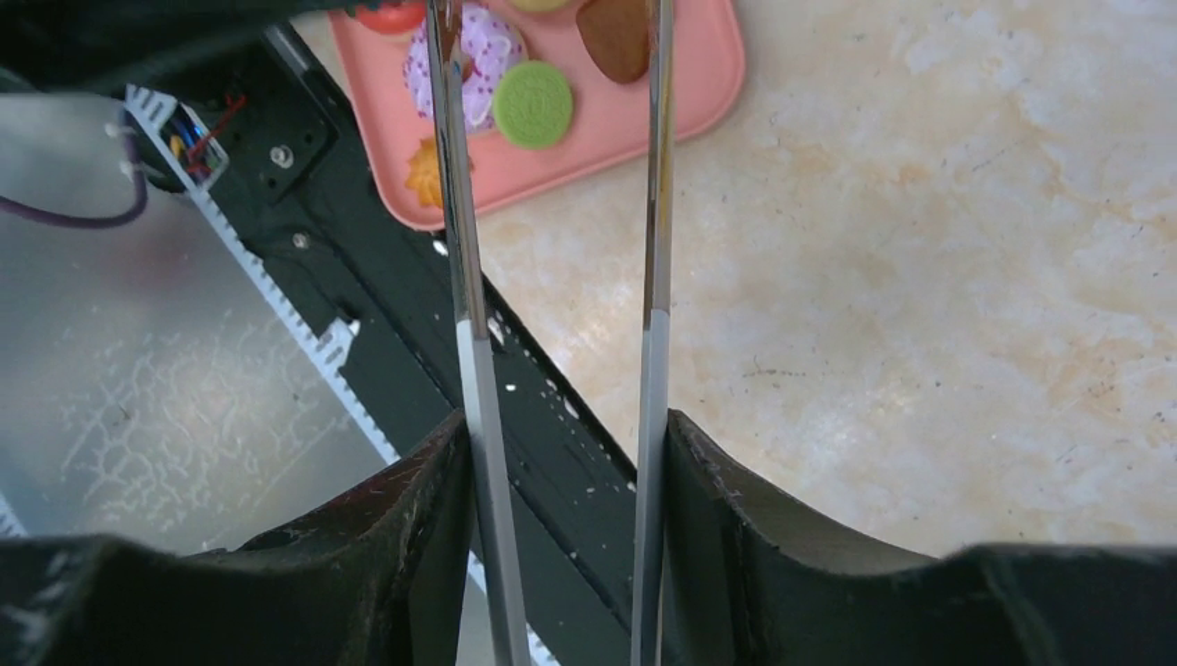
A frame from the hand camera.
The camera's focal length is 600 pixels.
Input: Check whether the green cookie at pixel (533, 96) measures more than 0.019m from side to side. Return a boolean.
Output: True
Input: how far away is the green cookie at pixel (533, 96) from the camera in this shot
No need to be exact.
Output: 0.31m.
